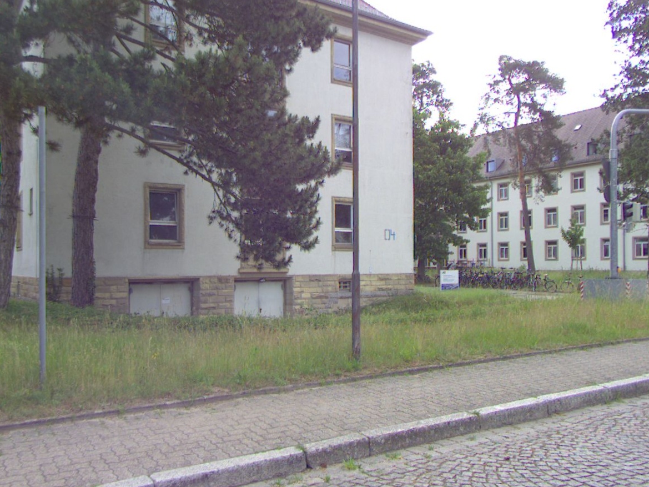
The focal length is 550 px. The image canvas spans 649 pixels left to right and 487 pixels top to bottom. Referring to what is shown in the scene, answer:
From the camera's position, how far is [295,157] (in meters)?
9.80

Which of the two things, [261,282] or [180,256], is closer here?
[180,256]

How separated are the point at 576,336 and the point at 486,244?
206 ft

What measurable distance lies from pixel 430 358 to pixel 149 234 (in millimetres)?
16851

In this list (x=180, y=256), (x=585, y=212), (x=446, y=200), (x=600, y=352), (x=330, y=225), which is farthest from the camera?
(x=585, y=212)

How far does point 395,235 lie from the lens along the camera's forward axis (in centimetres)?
2627

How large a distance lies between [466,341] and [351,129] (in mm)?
3966

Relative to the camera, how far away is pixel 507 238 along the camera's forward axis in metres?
69.0

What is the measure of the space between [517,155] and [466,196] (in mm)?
18781

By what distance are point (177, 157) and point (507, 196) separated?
5822 centimetres

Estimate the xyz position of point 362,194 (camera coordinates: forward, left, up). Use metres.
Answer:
(25.04, -1.60, 2.09)

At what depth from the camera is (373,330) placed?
9.68 m

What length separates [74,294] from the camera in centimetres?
1373

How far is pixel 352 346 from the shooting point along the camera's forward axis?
747 centimetres

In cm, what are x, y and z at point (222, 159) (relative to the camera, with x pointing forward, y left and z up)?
(1120, 213, 169)

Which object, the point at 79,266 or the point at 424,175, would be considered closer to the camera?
the point at 79,266

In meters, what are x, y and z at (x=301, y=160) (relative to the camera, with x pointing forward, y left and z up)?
(10.77, 0.48, 1.56)

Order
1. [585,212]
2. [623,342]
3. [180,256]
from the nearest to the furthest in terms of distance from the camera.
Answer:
1. [623,342]
2. [180,256]
3. [585,212]

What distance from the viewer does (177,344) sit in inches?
279

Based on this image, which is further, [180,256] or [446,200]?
[446,200]

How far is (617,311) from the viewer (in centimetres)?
1243

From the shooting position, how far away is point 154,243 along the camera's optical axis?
18.8 m

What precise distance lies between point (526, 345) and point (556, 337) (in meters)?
1.01
